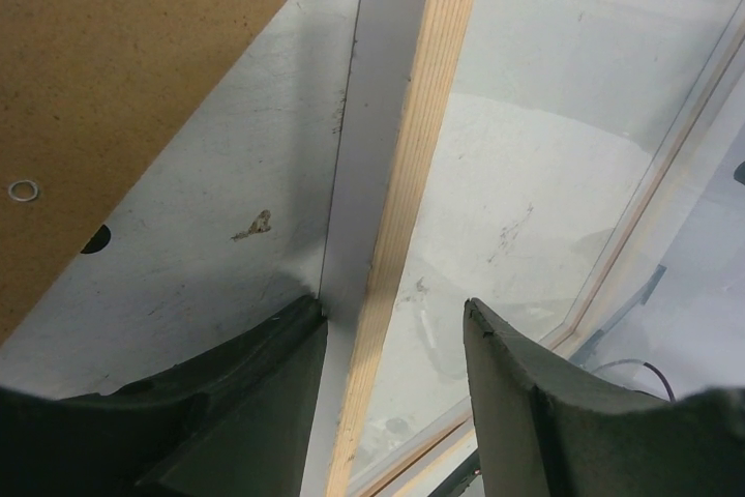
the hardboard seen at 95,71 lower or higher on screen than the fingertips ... higher
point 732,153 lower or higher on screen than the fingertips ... higher
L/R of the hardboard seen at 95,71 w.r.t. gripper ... left
